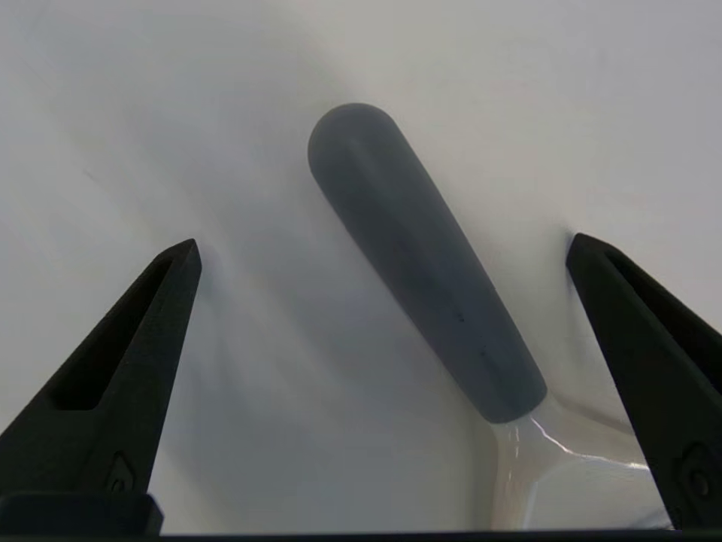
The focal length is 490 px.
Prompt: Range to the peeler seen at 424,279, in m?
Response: It's roughly 0.118 m from the lens.

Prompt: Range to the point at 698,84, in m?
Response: It's roughly 0.130 m from the lens.

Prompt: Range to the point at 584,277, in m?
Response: It's roughly 0.112 m from the lens.

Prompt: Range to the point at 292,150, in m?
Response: It's roughly 0.136 m from the lens.

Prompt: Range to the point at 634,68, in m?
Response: It's roughly 0.130 m from the lens.

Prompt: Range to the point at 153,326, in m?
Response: It's roughly 0.089 m from the lens.

